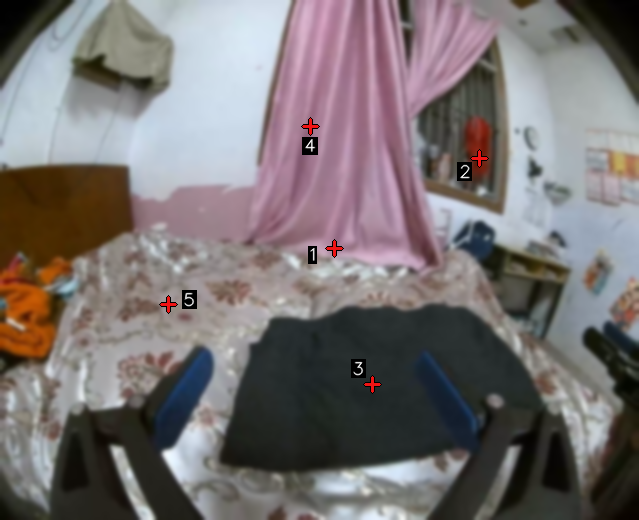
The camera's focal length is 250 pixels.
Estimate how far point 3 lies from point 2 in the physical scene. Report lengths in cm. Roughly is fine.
180 centimeters
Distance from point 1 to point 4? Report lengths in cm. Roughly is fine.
69 centimeters
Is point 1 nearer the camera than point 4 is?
no
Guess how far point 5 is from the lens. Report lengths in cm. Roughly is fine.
52 centimeters
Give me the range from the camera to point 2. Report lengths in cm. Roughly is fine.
132 centimeters
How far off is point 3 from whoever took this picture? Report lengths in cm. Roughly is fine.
30 centimeters
